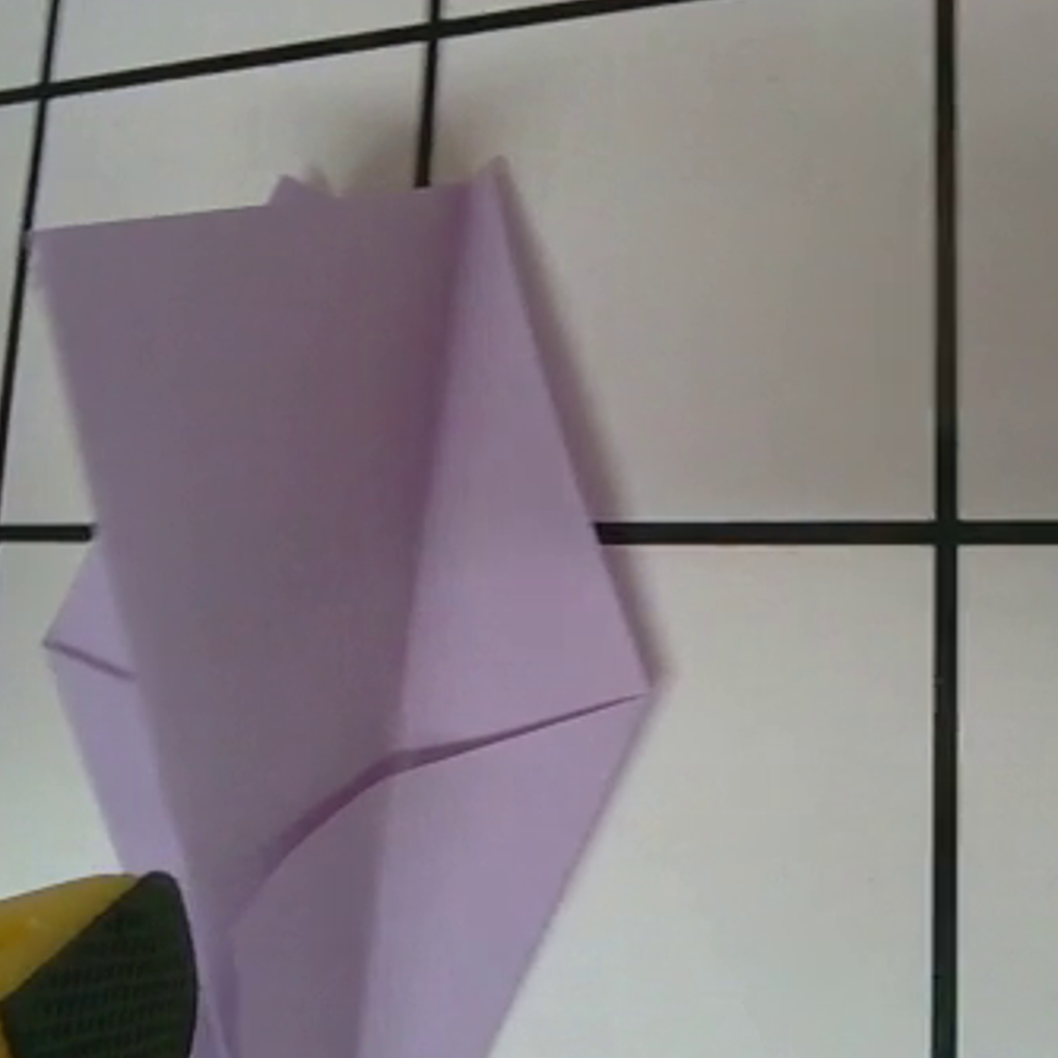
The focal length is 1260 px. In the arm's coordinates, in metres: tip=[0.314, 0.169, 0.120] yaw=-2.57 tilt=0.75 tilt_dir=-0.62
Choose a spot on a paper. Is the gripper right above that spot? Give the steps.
Paper: pixel (343, 647)
Going straight down, the gripper lands at: (918, 838)
Gap right in the image ≈ -0.096 m
Gap up in the image ≈ 0.032 m
Image right, in the arm's axes = (cos(yaw), sin(yaw)) = (cos(-2.57), sin(-2.57)) = (-0.841, -0.541)
Image up, in the arm's axes = (-sin(yaw), cos(yaw)) = (0.541, -0.841)
Move = gap right * image right + gap up * image up = -0.096 * (-0.841, -0.541) + 0.032 * (0.541, -0.841) = (0.098, 0.025) m
Target = tip + move = (0.314, 0.169) + (0.098, 0.025) = (0.412, 0.194) m
Distance to move = sqrt(0.098^2 + 0.025^2) = 0.101 m
Lined up (within 0.02 m)? 0.101 >= 0.02, so no
